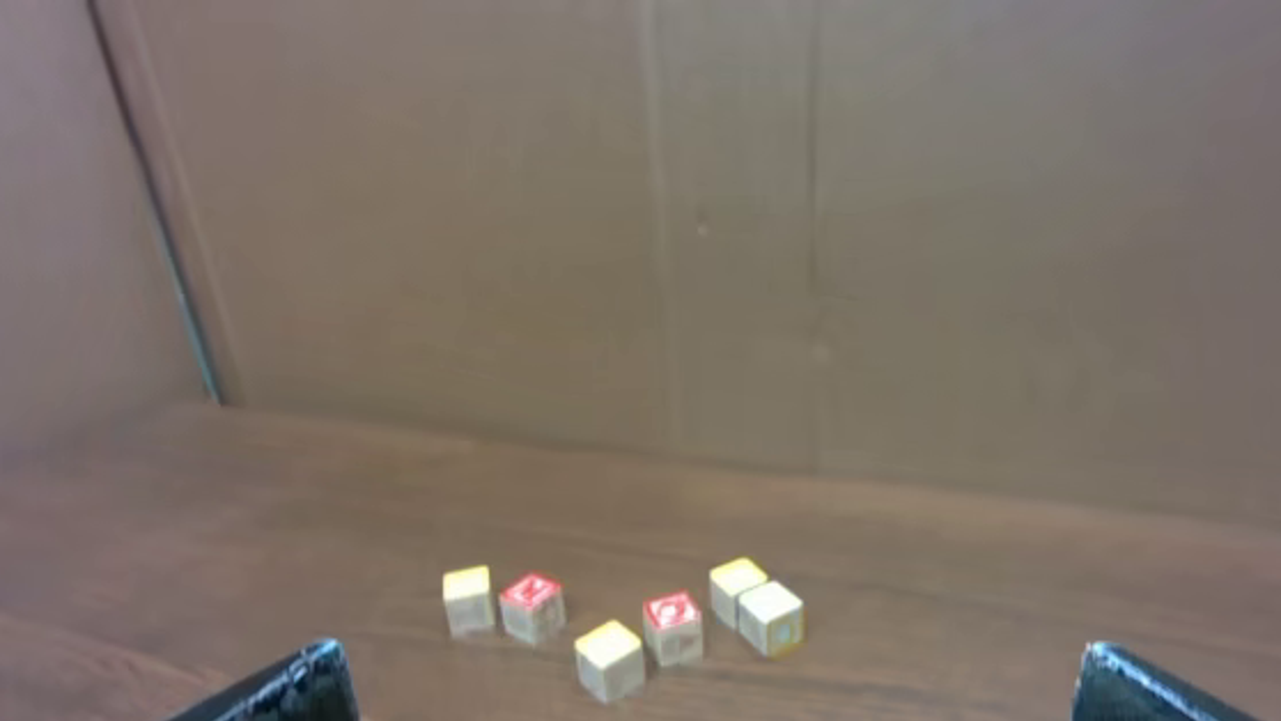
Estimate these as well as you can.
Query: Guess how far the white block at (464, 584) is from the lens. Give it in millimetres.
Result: 508 mm
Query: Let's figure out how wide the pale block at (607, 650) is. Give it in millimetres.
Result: 40 mm
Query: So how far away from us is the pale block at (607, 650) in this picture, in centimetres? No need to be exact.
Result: 44 cm
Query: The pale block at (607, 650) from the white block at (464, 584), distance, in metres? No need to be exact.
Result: 0.13 m
